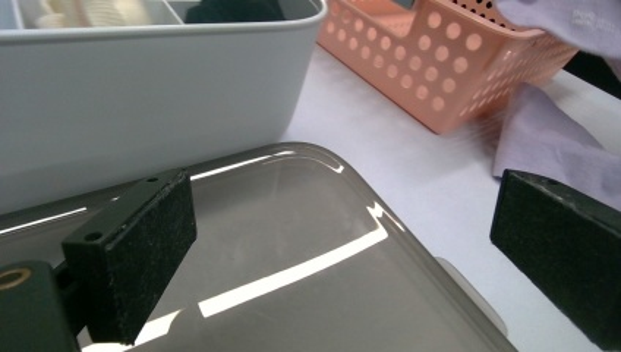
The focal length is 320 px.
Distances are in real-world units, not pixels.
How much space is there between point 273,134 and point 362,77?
0.133 meters

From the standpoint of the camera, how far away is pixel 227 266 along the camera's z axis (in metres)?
0.136

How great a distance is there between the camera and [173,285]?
125 mm

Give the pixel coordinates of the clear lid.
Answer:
[293, 242]

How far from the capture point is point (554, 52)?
286mm

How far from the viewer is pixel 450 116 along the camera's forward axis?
0.231 meters

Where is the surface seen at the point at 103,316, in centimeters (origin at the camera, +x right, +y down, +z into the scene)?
(-3.9, 2.6, 6.0)

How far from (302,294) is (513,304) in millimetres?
109

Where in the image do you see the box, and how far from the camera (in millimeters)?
[147, 94], 117 millimeters

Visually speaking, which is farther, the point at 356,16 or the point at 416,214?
the point at 356,16

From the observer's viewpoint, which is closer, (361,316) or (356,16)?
(361,316)

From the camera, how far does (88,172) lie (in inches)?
5.07

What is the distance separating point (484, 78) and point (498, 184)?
7.3 centimetres

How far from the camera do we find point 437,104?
23.3cm

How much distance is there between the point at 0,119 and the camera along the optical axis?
0.096 meters

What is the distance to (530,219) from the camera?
0.078 metres

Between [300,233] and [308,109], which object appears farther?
[308,109]

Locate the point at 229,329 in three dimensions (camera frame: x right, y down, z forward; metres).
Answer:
(-0.031, 0.058, 0.120)

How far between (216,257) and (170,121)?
6.1cm

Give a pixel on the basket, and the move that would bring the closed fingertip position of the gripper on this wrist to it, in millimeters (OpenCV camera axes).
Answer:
[432, 66], offset (77, -85, 111)
